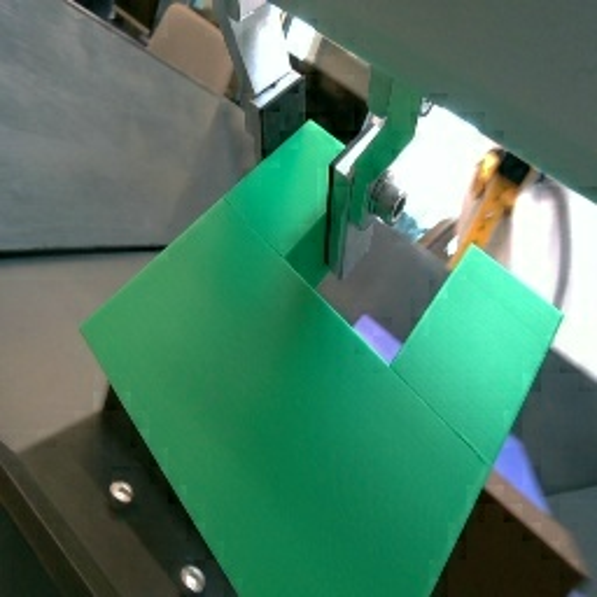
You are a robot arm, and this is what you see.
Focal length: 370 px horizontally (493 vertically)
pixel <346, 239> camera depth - 12.6 cm
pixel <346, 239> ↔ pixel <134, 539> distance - 15.3 cm
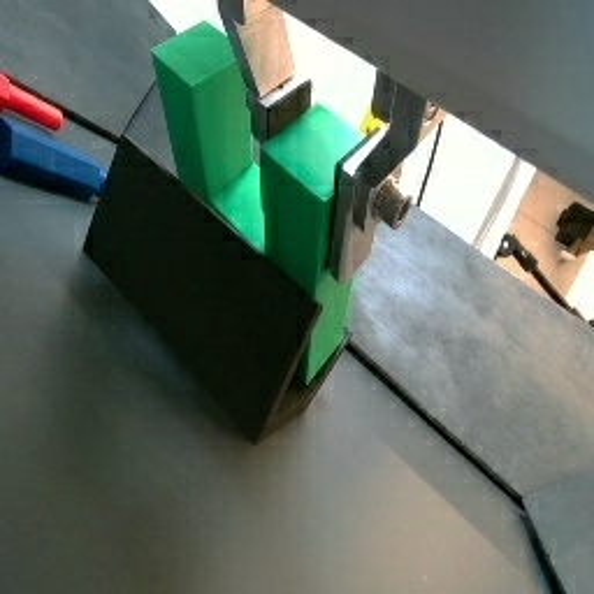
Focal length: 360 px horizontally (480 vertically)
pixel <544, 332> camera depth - 38.7 cm
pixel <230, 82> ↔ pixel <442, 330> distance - 30.4 cm
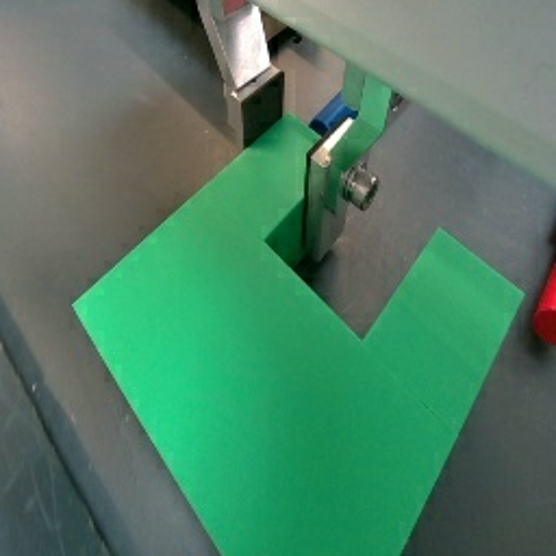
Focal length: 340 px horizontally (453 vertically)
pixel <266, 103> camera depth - 13.3 cm
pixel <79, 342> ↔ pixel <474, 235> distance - 17.4 cm
